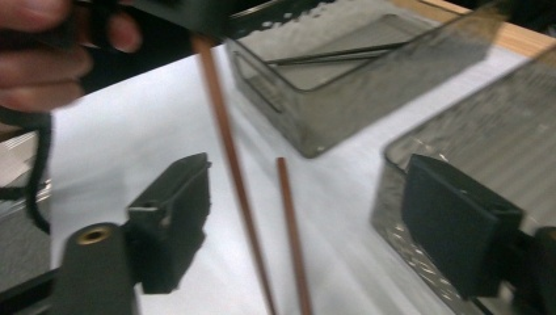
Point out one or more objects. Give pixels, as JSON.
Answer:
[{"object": "stick", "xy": [226, 138]}]

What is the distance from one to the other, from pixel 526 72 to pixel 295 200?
19.1 cm

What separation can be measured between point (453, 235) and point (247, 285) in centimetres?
15.0

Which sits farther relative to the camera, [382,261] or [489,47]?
[489,47]

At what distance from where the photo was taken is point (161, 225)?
6.5cm

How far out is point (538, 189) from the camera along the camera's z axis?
21.1 cm

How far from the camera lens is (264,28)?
317mm

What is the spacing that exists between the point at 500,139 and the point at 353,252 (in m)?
0.166

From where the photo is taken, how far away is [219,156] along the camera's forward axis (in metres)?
0.273

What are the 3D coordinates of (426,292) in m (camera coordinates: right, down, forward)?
(0.093, 0.084, 0.177)

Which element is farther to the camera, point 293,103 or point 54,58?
point 293,103

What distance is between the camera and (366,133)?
0.882 ft

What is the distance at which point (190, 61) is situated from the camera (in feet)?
1.298

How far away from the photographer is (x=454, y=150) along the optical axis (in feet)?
0.743

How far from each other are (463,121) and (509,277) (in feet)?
0.517

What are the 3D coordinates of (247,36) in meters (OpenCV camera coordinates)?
(-0.033, -0.132, 0.311)

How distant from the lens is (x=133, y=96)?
1.176 feet

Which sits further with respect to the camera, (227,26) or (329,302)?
(329,302)
